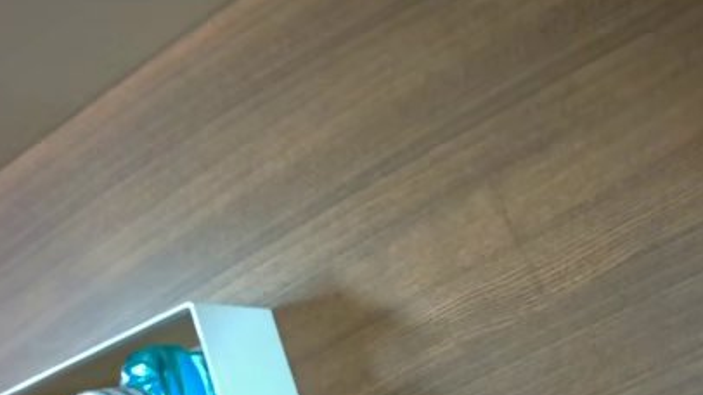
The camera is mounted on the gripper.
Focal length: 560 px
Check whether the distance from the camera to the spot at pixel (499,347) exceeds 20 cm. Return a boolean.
true
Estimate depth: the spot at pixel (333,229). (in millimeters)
around 464 mm
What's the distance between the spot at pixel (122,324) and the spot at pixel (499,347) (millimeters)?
around 334 mm
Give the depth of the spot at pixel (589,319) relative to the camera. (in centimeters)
around 37.1 cm
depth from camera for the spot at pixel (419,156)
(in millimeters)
around 450 mm
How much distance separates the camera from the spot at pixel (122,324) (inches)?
around 20.5 in
